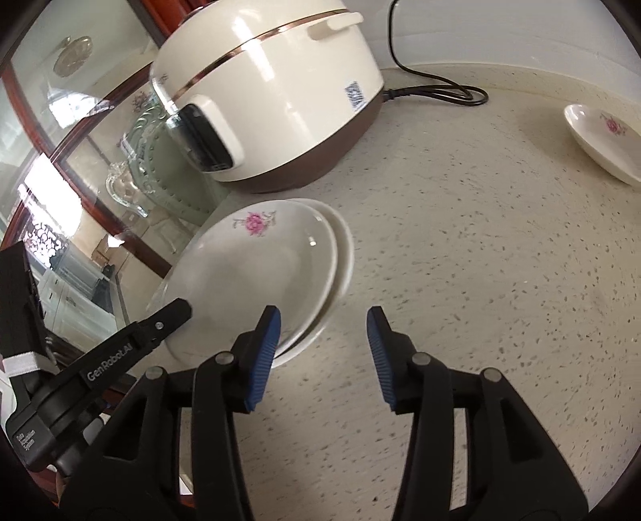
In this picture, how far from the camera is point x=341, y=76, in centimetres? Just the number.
18.7

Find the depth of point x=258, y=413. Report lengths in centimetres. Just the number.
14.3

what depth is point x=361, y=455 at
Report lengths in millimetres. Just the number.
105

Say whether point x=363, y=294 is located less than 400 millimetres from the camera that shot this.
yes

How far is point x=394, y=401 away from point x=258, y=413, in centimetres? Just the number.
12.4

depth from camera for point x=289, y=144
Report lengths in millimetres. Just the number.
195

